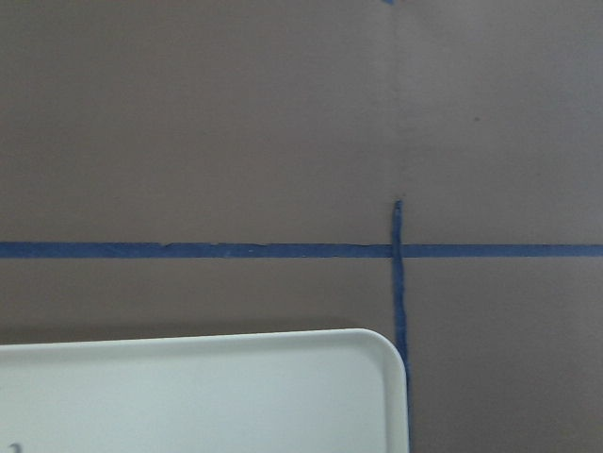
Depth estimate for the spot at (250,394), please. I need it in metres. About 0.281 metres.
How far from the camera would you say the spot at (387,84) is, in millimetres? About 348 millimetres.
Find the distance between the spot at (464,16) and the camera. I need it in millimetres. About 379 millimetres.
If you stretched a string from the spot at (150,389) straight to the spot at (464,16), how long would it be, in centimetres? About 38.2 centimetres.
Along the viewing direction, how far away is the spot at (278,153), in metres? About 0.315 metres.
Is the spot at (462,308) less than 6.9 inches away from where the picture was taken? No.
